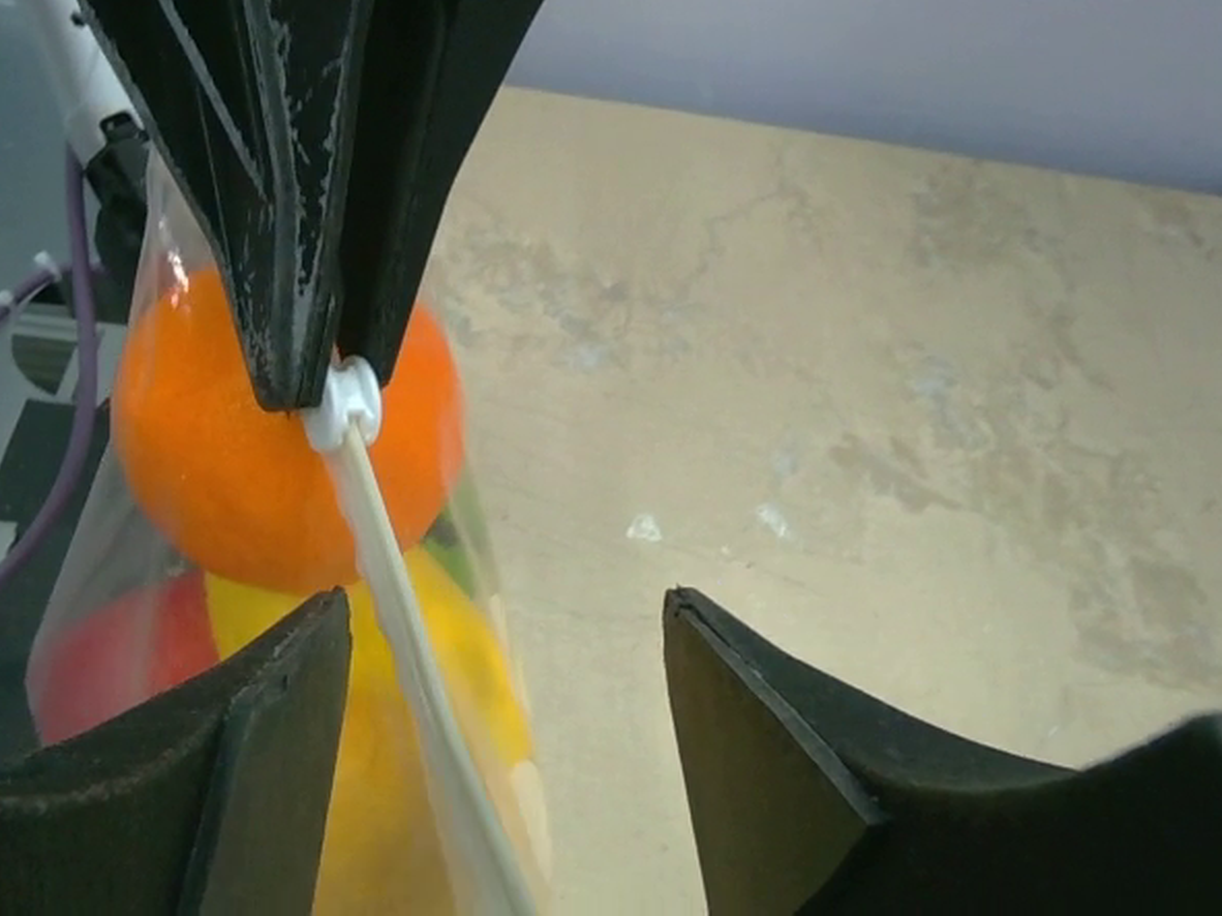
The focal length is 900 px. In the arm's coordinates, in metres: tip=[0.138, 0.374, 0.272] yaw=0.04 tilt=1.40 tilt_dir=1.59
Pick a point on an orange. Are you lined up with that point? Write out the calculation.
Orange: pixel (226, 470)
Where the gripper would land, going straight down: (419, 845)
Offset right in the picture ≈ -0.051 m
Offset up in the picture ≈ 0.025 m
Picture right, in the arm's axes = (cos(yaw), sin(yaw)) = (cos(0.04), sin(0.04)) = (0.999, 0.040)
Picture up, in the arm's axes = (-sin(yaw), cos(yaw)) = (-0.040, 0.999)
Move = offset right · picture right + offset up · picture up = -0.051 · (0.999, 0.040) + 0.025 · (-0.040, 0.999) = (-0.052, 0.023) m
Goal = tip + move = (0.138, 0.374) + (-0.052, 0.023) = (0.086, 0.397) m
Distance to move = √((-0.052)² + 0.023²) = 0.057 m
Lined up (within 0.02 m)? 0.057 ≥ 0.02, so no
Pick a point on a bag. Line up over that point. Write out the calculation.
Bag: pixel (214, 534)
Where the gripper would land, going straight down: (419, 845)
Offset right in the picture ≈ -0.053 m
Offset up in the picture ≈ 0.017 m
Picture right, in the arm's axes = (cos(yaw), sin(yaw)) = (cos(0.04), sin(0.04)) = (0.999, 0.040)
Picture up, in the arm's axes = (-sin(yaw), cos(yaw)) = (-0.040, 0.999)
Move = offset right · picture right + offset up · picture up = -0.053 · (0.999, 0.040) + 0.017 · (-0.040, 0.999) = (-0.054, 0.015) m
Goal = tip + move = (0.138, 0.374) + (-0.054, 0.015) = (0.084, 0.389) m
Distance to move = √((-0.054)² + 0.015²) = 0.056 m
Lined up to begin with (within 0.02 m)? 0.056 ≥ 0.02, so no
